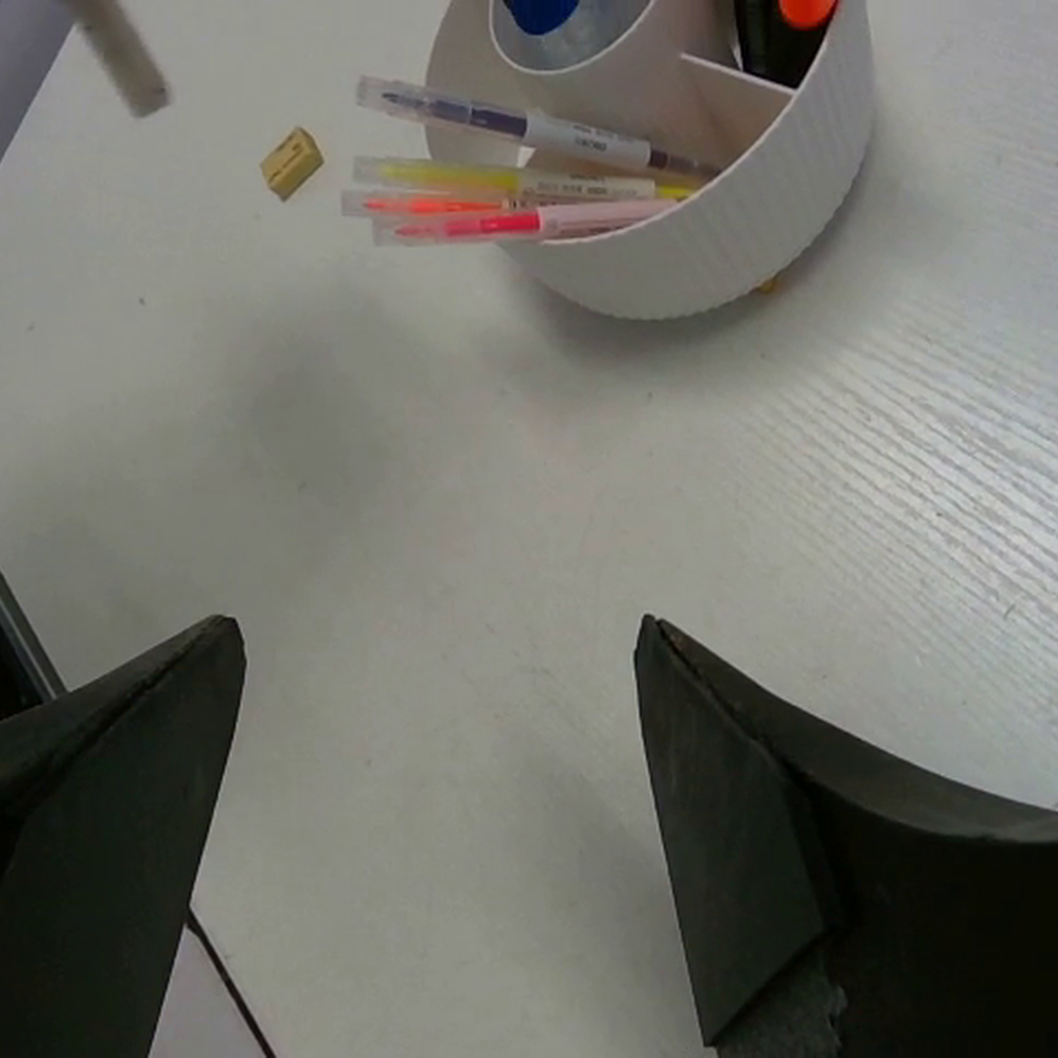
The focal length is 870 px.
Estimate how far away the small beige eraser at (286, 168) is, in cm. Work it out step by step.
Physical size ≈ 3.7 cm
Edge pixels: (268, 186), (315, 140)
Size in the image = √((315 - 268)² + (186 - 140)²) = 66 px
Depth = focal length × physical size / size in the image = 870 × 3.7 / 66 = 48.8 cm
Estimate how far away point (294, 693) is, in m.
0.429
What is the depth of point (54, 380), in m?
0.586
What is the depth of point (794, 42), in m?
0.256
